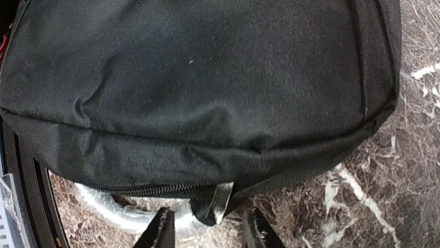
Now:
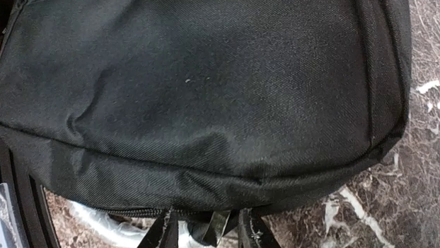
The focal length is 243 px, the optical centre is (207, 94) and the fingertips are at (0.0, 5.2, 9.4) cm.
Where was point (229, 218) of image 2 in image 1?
[231, 194]
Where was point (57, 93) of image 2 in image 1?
[66, 79]
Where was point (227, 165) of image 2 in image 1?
[229, 137]
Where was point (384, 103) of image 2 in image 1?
[375, 78]
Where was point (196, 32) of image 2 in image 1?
[198, 18]
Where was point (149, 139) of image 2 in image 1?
[155, 116]
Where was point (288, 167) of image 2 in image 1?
[286, 137]
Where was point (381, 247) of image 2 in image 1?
[381, 229]
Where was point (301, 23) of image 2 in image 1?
[296, 8]
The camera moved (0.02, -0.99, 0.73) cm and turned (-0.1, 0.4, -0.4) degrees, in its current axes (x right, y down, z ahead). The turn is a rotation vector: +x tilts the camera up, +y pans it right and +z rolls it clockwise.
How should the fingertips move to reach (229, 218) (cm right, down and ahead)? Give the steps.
Match in image 1: (231, 194)
Lens distortion: too large to triangulate
Estimated depth ≈ 10.7 cm
Right of the camera ≈ 1.1 cm
Down from the camera ≈ 6.0 cm
From the fingertips = (right, down, depth) - fingertips = (1.1, 6.0, 10.7) - (0.0, 5.2, 9.4) = (1.1, 0.8, 1.3) cm
Would the fingertips close on that exact spot? maybe
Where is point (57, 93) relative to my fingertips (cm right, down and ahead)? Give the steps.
Match in image 1: (66, 79)
Lens distortion: too large to triangulate
Estimated depth ≈ 12.7 cm
Right of the camera ≈ -9.0 cm
Down from the camera ≈ -0.1 cm
From the fingertips = (right, down, depth) - fingertips = (-9.0, -0.1, 12.7) - (0.0, 5.2, 9.4) = (-9.0, -5.3, 3.3) cm
Would the fingertips close on that exact spot? no
